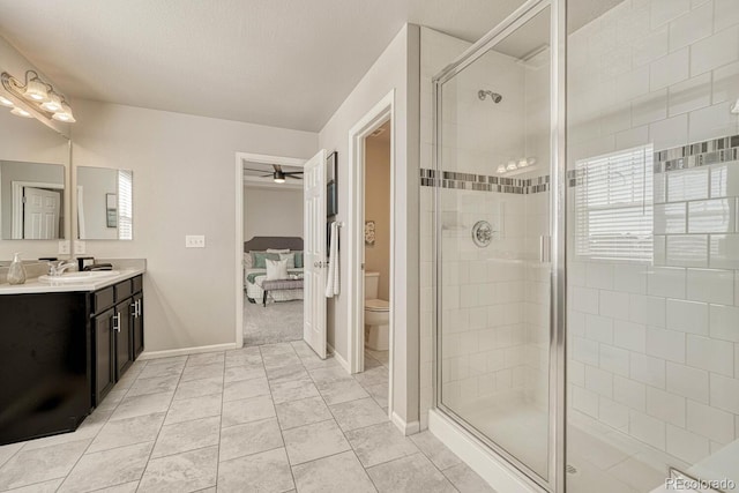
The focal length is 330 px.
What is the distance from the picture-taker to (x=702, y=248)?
1.47 m

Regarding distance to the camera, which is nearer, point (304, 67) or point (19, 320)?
point (19, 320)

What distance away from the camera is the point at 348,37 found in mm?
2088

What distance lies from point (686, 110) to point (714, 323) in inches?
38.1

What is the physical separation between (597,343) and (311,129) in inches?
129

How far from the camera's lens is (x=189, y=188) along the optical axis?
3307 millimetres

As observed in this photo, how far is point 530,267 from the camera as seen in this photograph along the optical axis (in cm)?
198

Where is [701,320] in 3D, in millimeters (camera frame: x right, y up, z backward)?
(1494, -333, -1489)

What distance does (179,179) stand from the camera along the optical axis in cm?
327

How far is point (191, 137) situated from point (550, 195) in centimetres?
330

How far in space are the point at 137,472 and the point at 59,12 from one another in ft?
8.18

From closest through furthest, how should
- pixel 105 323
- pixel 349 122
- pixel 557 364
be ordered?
pixel 557 364
pixel 105 323
pixel 349 122

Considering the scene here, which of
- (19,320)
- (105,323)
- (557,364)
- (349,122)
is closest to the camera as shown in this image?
(557,364)

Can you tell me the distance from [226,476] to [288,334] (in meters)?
2.44

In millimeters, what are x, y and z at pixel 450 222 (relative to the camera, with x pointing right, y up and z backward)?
(501, 149, -2037)

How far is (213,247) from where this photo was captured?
3.40 metres

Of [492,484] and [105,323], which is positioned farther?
[105,323]

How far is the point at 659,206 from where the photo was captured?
1.62 meters

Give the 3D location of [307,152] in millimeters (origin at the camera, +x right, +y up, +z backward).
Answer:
(-710, 1075, -3803)

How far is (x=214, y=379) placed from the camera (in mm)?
2715

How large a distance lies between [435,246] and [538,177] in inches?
27.8

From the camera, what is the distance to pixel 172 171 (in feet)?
10.7

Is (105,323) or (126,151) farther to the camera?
(126,151)
